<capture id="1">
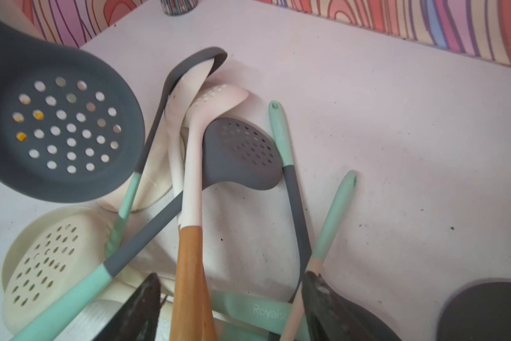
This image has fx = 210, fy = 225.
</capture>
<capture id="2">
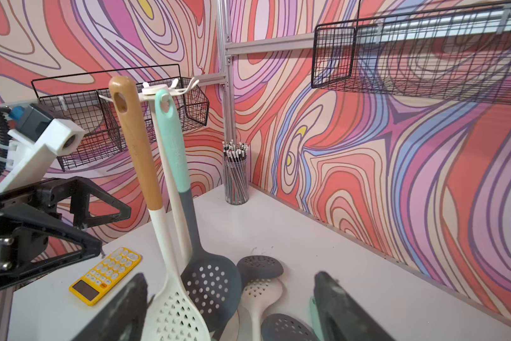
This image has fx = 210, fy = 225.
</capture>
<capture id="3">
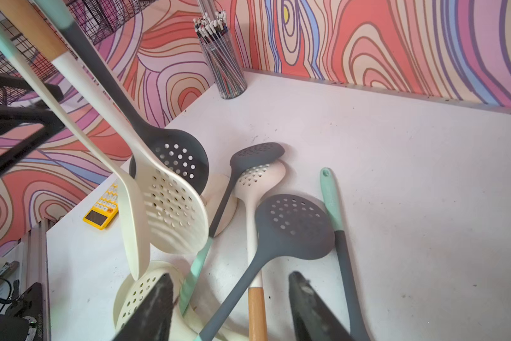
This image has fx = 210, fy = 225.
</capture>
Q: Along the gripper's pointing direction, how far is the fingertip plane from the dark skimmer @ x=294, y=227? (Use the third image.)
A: Roughly 14.4 centimetres.
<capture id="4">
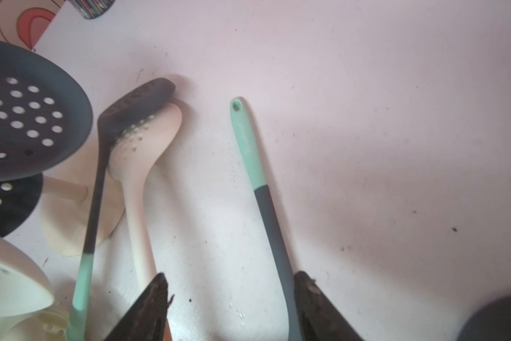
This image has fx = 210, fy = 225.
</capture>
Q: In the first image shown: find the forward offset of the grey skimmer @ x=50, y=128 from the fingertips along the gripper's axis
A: Roughly 9.1 centimetres.
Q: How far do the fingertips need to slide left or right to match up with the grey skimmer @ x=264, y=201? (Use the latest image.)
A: Right by 3.2 centimetres.
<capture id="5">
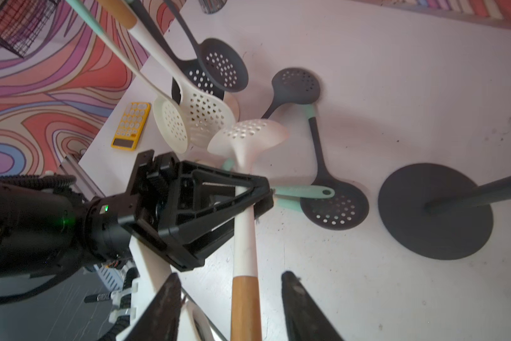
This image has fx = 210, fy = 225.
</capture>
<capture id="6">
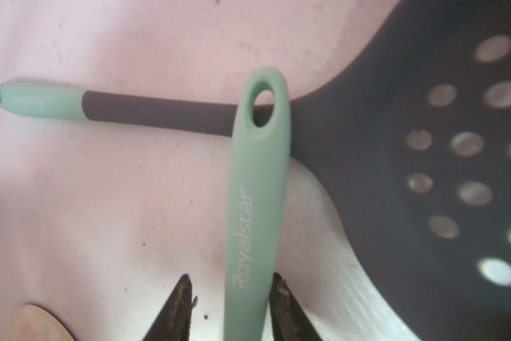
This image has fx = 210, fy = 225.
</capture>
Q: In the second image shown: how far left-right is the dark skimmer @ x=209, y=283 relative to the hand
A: Left by 3.2 centimetres.
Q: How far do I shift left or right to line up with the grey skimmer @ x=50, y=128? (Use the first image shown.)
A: Left by 13.7 centimetres.
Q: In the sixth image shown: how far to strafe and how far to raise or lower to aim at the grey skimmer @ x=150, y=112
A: Left by 4.2 centimetres; up by 6.1 centimetres.
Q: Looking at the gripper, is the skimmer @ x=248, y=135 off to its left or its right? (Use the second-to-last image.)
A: Right.
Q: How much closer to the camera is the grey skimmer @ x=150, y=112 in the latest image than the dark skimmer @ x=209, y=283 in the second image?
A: 21.6 centimetres.
